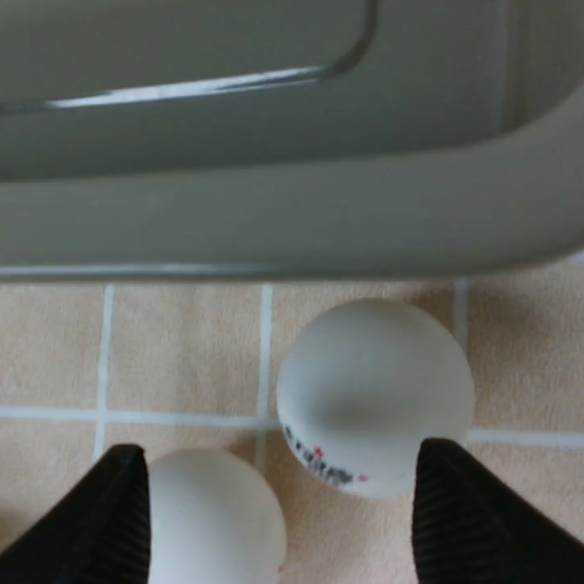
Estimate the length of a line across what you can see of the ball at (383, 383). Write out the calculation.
Physical span: about 3.8 cm
Opposite edges: (304, 465), (442, 325)
Apparent span = sqrt((442 - 304)^2 + (465 - 325)^2) = 197 px
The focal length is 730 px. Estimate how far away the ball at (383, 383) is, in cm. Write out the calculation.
Depth = focal length * physical span / apparent span = 730 * 3.8 / 197 = 14.1 cm
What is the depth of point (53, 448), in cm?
20.4
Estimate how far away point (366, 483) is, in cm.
13.8
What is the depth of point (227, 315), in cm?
19.0
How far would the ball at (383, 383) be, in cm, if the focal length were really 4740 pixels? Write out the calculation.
Depth = focal length * physical span / apparent span = 4740 * 3.8 / 197 = 91.4 cm
